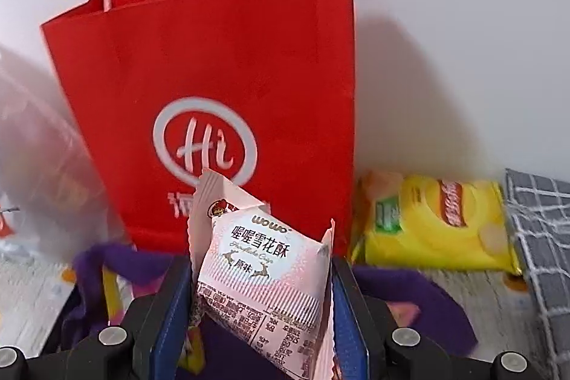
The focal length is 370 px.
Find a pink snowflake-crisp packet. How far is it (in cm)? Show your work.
Pixel: (260, 276)
Edge pixels: (194, 280), (328, 281)
Size in the image = sqrt((328 - 194)**2 + (281 - 280)**2) = 134 px
Physical size ~ 3.9 cm
Depth = focal length * physical size / size in the image = 370 * 3.9 / 134 = 10.8 cm
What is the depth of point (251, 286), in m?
0.099
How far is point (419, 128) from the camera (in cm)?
37.7
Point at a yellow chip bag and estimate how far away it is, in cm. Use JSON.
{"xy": [418, 222], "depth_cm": 33.2}
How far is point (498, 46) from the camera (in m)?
0.308
